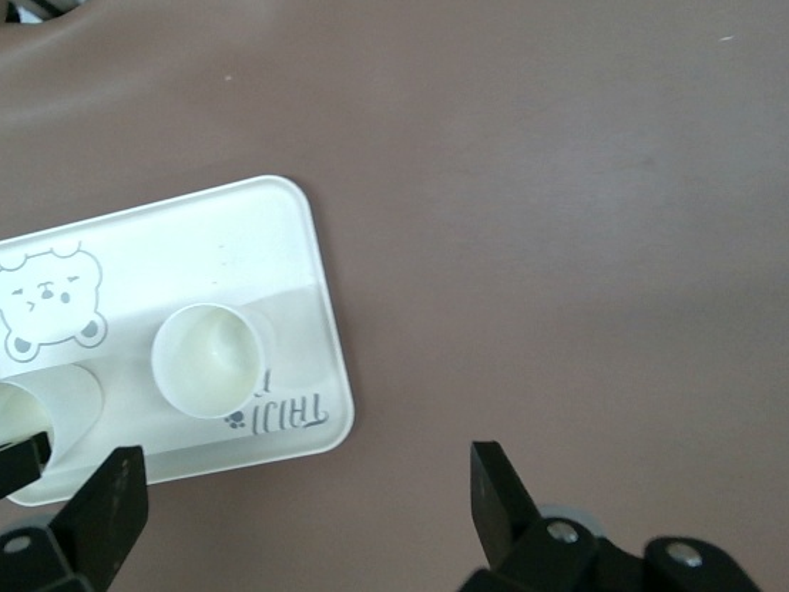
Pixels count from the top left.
(1) The gripper must shift which way to line up with the cream bear tray seen at <80, 293>, left or right?
(A) right
(B) left
Solution: (B) left
(2) Distance between end-effector fingertips and the cup seen at <210, 346>?
(A) 0.565m
(B) 0.153m
(C) 0.294m
Solution: (C) 0.294m
(3) What is the projected distance from the fingertips to the cream bear tray seen at <80, 293> along the approach direction?
(A) 0.150m
(B) 0.298m
(C) 0.595m
Solution: (B) 0.298m
